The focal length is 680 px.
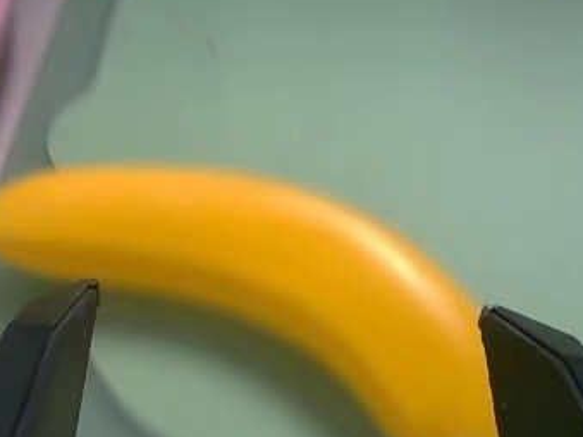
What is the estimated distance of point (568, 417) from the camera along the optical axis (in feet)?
0.311

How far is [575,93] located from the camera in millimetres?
224

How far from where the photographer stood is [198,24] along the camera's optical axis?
249 millimetres

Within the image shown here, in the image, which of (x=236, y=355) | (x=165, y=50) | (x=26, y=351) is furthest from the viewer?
(x=165, y=50)

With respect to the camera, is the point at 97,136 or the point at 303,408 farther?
the point at 97,136

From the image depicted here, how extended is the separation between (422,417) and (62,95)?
0.540 ft

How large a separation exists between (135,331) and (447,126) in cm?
11.5

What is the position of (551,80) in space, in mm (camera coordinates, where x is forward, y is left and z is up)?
(227, -81, 43)

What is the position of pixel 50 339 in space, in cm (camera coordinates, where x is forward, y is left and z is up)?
(9.7, 3.6, -1.8)

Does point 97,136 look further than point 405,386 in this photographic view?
Yes

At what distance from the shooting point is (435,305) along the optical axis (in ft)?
0.487

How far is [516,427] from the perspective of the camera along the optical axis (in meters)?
0.110

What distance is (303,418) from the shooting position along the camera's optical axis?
175 mm

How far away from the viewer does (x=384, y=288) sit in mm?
151

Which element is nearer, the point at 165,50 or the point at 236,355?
the point at 236,355

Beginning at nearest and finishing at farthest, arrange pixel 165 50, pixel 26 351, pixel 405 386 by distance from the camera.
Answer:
1. pixel 26 351
2. pixel 405 386
3. pixel 165 50

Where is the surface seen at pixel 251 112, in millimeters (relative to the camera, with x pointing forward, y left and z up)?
(228, 14, 34)

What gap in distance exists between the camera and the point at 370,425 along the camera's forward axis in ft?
0.571

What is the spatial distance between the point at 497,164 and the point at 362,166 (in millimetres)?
40

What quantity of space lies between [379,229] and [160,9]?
5.54 inches

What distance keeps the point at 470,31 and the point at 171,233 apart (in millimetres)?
133

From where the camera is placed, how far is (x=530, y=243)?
0.653 feet
